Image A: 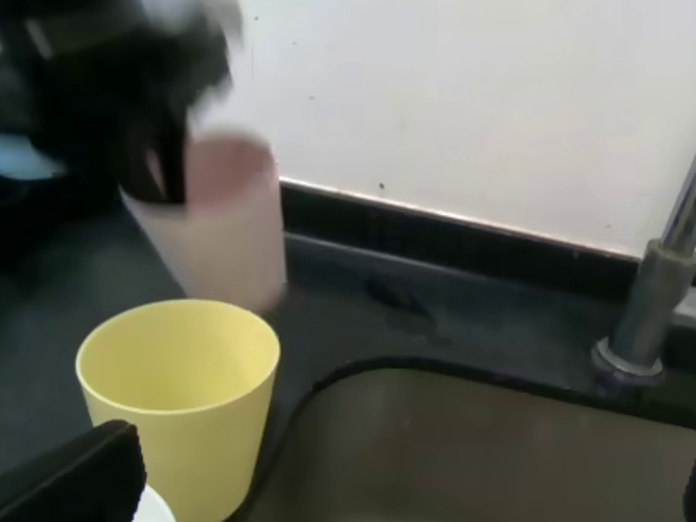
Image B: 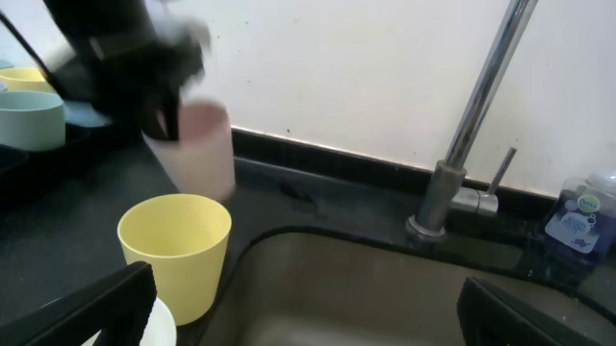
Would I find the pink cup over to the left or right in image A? left
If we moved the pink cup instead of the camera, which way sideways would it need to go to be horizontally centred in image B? right
